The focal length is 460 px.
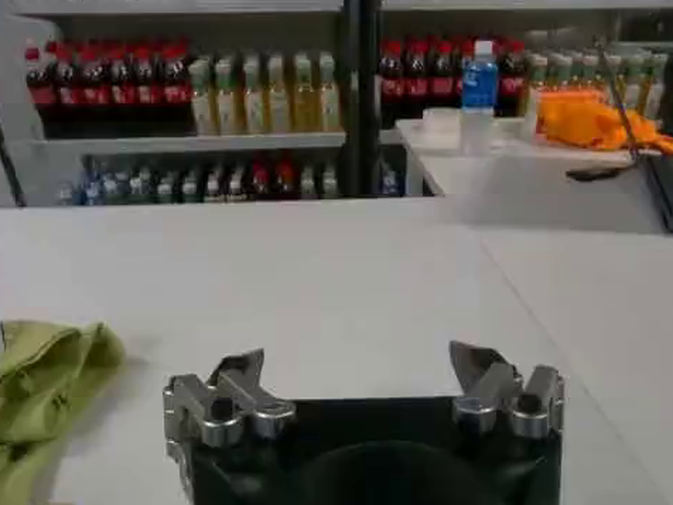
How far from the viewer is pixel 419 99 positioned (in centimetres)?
135.4

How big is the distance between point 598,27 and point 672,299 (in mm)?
1488

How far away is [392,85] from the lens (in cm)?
130.0

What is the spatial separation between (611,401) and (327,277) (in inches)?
10.84

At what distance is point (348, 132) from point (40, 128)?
87.8cm

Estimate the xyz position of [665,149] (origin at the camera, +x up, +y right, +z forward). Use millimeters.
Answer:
(210, 671, 918)

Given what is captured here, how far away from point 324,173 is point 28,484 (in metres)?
1.273

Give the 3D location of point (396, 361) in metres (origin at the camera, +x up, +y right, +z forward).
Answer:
(-0.087, 0.048, 0.368)

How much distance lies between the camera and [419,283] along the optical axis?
47.1 cm

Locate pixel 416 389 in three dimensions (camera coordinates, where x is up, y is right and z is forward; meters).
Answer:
(-0.102, 0.060, 0.341)

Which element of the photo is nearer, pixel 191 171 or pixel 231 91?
pixel 231 91

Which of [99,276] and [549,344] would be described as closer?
[549,344]

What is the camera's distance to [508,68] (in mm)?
1352

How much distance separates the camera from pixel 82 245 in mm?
563

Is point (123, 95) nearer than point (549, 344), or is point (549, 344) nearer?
point (549, 344)

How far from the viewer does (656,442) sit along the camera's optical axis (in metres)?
0.291

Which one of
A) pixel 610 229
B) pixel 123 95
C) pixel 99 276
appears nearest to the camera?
pixel 99 276

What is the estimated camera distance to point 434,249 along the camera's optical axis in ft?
1.768

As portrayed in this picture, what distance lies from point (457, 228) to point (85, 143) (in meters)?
1.119

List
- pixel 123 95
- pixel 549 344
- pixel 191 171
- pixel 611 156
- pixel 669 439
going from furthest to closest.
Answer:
pixel 191 171, pixel 123 95, pixel 611 156, pixel 549 344, pixel 669 439

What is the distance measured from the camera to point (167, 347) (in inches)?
15.35

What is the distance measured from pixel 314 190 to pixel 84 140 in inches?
25.62

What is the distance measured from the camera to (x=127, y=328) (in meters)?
0.414
